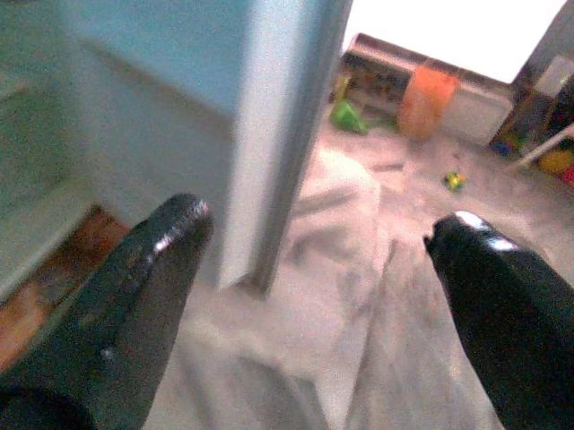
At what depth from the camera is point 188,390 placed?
82.6 centimetres

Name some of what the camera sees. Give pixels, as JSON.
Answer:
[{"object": "small toy", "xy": [455, 180]}, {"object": "orange container", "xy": [427, 98]}, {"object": "white cabinet", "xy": [483, 108]}]

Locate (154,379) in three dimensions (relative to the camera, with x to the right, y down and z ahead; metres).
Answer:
(-0.028, 0.035, 0.077)

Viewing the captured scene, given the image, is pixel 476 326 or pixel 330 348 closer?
pixel 476 326

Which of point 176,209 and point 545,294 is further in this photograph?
point 176,209

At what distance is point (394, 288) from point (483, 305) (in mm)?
1177

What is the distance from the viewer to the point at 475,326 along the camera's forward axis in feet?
0.27

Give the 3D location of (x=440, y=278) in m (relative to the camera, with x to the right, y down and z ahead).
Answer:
(0.042, 0.018, 0.100)

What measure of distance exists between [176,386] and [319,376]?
0.34 m

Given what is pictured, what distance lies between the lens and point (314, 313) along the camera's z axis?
1043 millimetres

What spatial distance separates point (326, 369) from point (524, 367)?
0.94 metres

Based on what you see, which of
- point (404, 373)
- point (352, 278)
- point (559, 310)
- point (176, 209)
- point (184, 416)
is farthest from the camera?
point (352, 278)

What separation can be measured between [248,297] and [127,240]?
0.99 meters

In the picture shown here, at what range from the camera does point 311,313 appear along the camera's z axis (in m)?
1.04

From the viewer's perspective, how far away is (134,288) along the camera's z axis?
6.3 centimetres

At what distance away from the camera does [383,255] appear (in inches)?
50.97

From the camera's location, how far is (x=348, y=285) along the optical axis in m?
1.16

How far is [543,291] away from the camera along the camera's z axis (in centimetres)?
6.6
